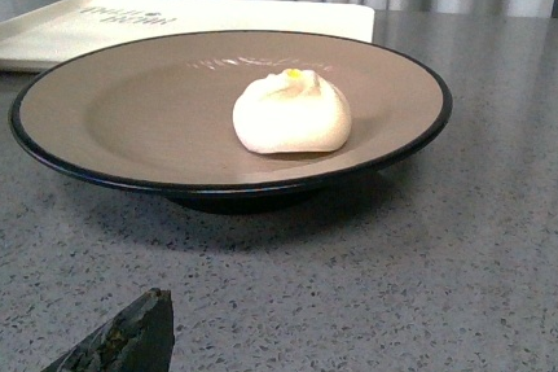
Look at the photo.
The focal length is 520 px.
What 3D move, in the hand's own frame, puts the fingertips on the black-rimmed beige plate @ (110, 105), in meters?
You'd move 0.132 m left, 0.035 m down and 0.198 m forward.
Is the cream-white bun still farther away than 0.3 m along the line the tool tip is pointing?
no
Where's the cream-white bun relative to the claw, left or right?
Left!
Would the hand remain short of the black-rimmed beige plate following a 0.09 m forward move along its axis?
yes
